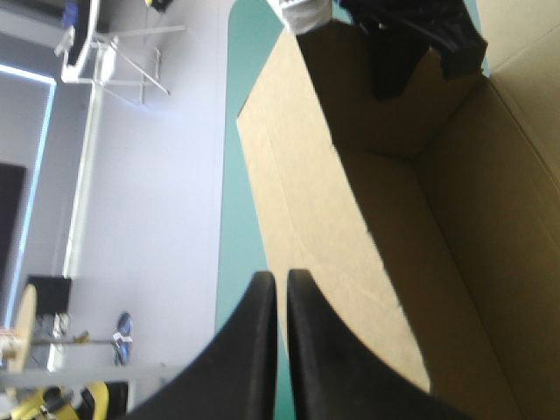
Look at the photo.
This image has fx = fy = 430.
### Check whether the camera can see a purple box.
no

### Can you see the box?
yes

